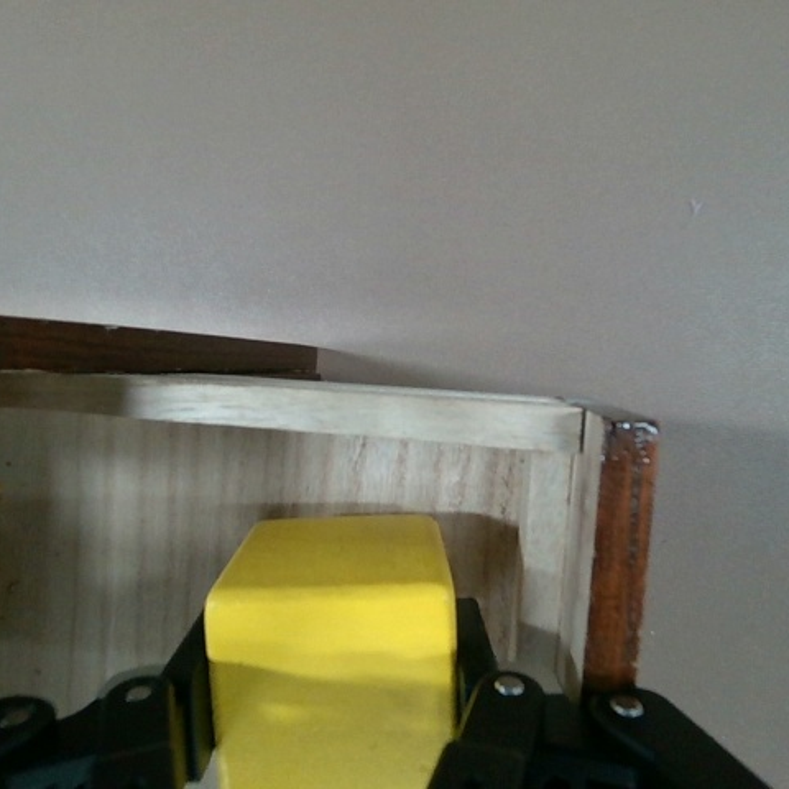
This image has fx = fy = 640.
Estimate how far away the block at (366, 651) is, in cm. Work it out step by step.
Real size ~ 5.1 cm
Endpoints: (206, 651), (456, 651)
Apparent size = 456 - 206 = 250 px
Distance from the camera = focal length * real size / apparent size = 640 * 5.1 / 250 = 13.1 cm
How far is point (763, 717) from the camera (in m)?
0.283
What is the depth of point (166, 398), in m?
0.132
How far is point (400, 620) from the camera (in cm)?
12.5
